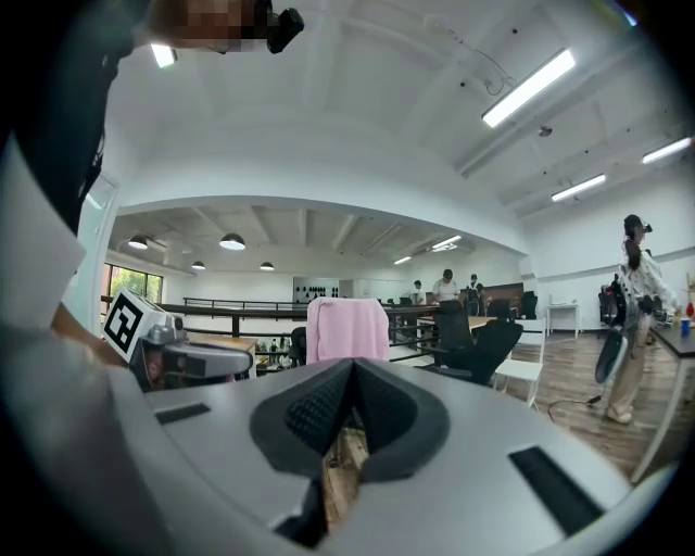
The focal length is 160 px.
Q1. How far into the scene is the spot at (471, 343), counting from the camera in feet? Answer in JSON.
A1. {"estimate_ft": 5.5}

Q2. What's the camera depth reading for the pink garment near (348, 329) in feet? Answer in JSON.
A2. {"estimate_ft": 2.3}

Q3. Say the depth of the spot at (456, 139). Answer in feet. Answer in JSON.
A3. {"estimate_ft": 6.9}

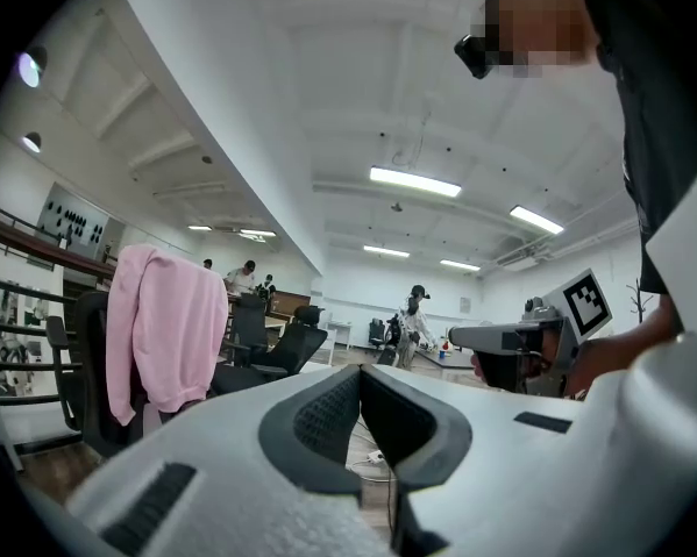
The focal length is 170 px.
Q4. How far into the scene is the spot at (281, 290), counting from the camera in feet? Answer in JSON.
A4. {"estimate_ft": 20.0}

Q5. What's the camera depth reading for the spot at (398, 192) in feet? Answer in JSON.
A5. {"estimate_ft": 11.4}

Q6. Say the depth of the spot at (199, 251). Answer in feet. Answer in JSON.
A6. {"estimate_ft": 19.8}

